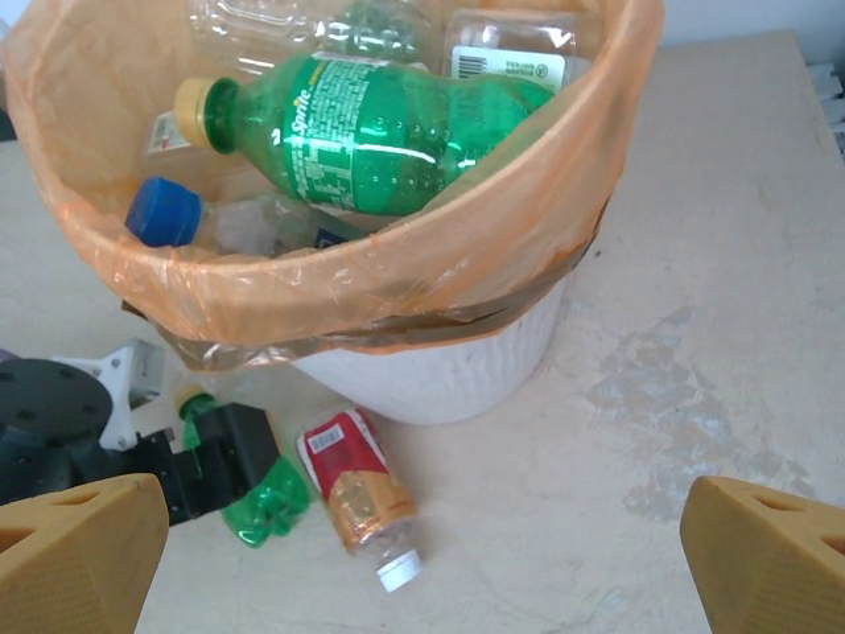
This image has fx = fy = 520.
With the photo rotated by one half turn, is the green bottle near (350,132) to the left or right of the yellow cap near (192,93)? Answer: Left
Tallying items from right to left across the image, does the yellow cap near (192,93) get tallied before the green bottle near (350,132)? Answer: No
